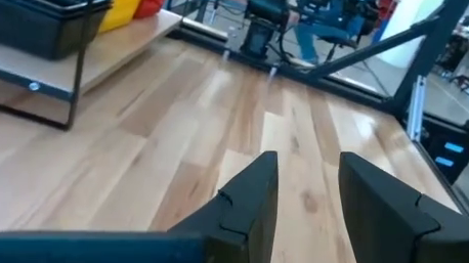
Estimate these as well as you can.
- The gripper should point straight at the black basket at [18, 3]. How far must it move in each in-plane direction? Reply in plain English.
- I'd say 10.4in to the left and 1.8in up.
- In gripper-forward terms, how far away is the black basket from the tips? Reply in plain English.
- Still 9.1in.
